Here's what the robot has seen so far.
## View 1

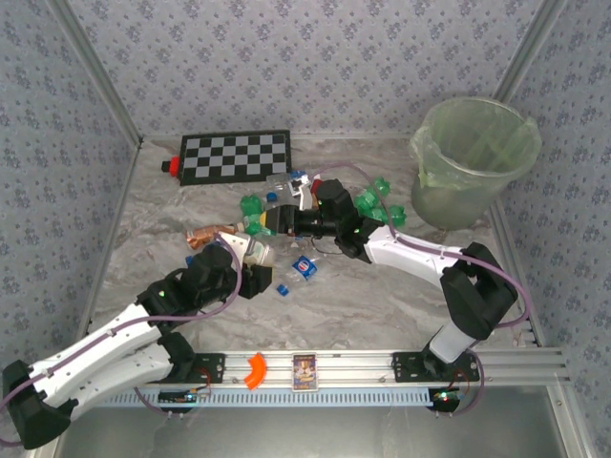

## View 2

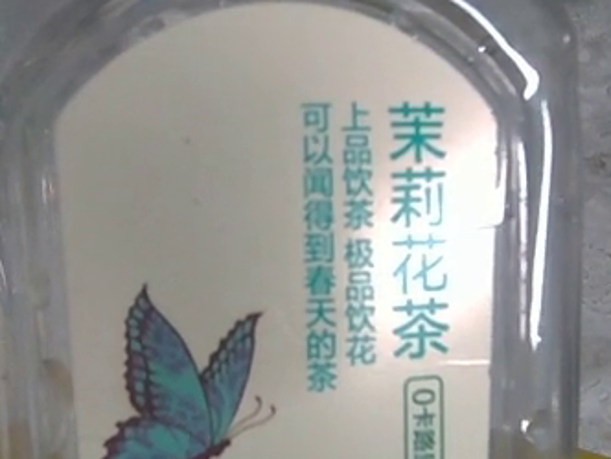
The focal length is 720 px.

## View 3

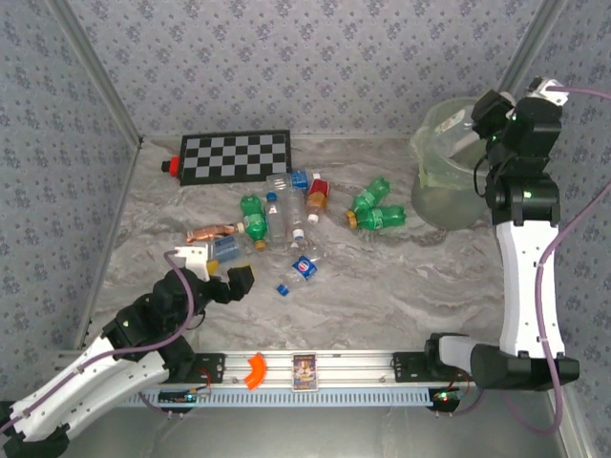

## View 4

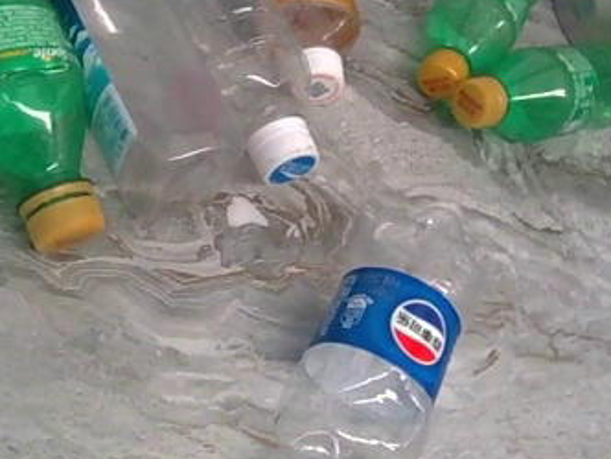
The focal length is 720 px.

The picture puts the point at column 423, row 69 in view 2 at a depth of fifty-eight millimetres.
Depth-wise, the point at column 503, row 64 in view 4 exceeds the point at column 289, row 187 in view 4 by eighty-three millimetres.
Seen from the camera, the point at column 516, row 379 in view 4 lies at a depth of three hundred eighty-seven millimetres.
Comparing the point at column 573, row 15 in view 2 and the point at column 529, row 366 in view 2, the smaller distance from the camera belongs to the point at column 529, row 366 in view 2.
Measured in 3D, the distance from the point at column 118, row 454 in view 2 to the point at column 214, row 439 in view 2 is seven millimetres.
